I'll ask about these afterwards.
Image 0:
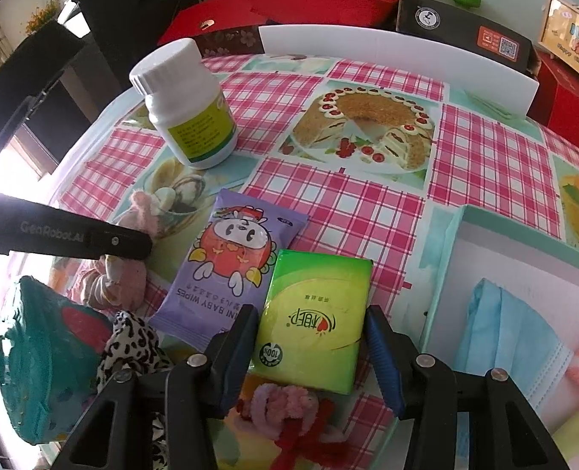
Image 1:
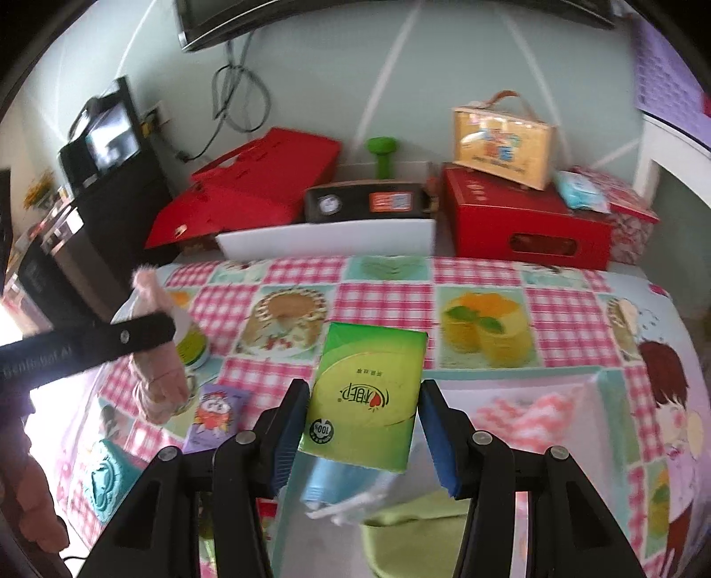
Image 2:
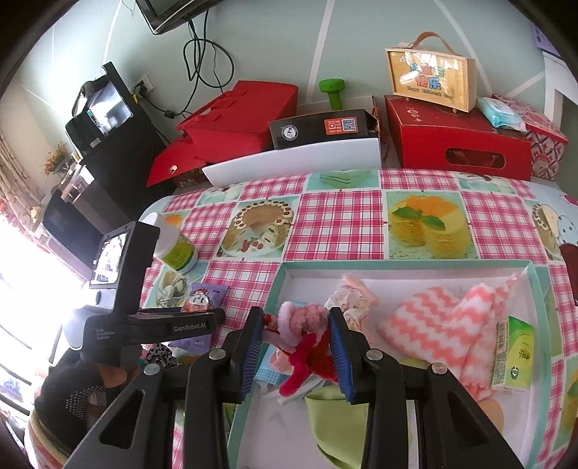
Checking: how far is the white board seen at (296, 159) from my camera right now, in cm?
Approx. 40.1 cm
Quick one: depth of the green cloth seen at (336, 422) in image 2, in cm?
Approx. 13.0 cm
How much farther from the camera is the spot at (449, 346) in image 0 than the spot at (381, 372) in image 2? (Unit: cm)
4.3 cm
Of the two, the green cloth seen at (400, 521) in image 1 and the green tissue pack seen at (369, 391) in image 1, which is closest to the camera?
The green tissue pack
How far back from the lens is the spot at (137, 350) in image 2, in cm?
Approx. 12.6 cm
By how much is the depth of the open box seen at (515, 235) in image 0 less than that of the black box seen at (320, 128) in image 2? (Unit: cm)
24.5 cm
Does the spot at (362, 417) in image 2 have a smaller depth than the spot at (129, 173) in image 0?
Yes
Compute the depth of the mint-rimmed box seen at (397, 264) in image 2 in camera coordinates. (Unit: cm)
Approx. 19.9 cm
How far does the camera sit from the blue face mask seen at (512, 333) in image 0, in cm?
Approx. 8.0 cm
